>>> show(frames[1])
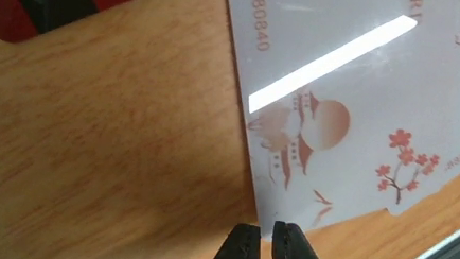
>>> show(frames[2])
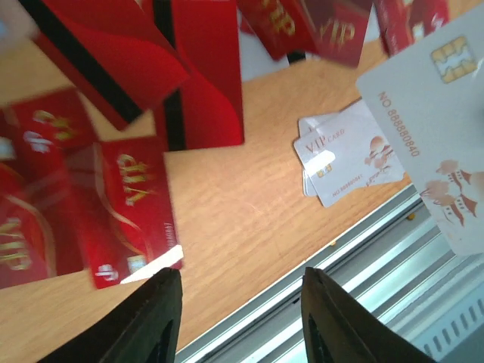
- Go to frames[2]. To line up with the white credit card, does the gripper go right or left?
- right
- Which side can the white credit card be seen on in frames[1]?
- right
